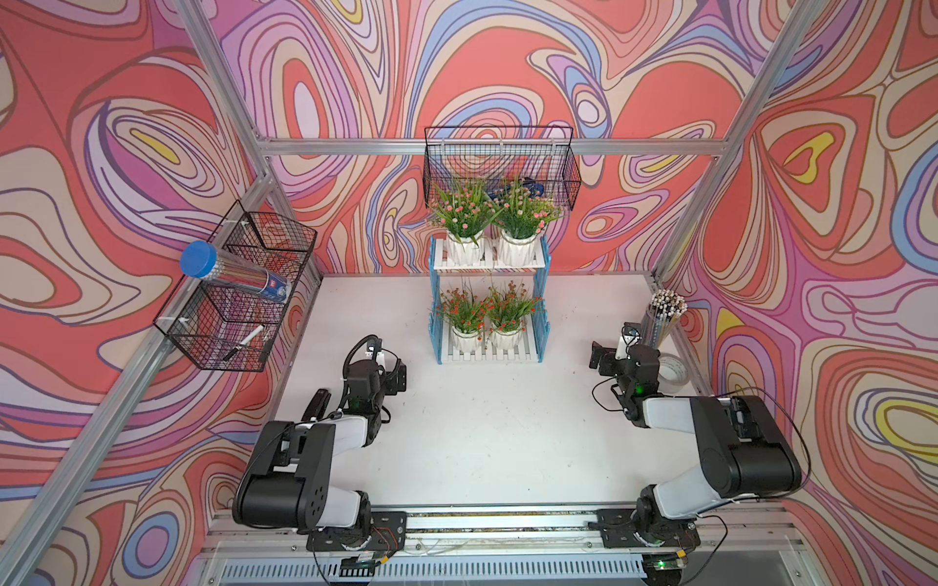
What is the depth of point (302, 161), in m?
0.952
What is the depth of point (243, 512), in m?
0.426
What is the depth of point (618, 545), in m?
0.731
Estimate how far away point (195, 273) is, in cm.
62.8
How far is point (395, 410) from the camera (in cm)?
91.6
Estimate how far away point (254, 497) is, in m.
0.430
